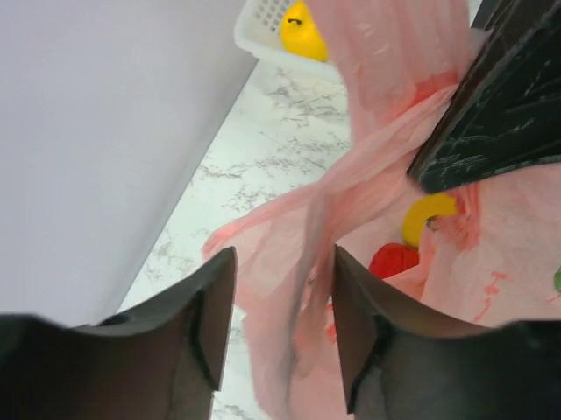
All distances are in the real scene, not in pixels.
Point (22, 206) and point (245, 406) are forty centimetres apart.
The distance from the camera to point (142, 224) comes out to sixty centimetres.
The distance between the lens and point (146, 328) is six centimetres.
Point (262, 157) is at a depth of fifty-two centimetres.
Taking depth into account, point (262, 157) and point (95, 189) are twenty-six centimetres apart.
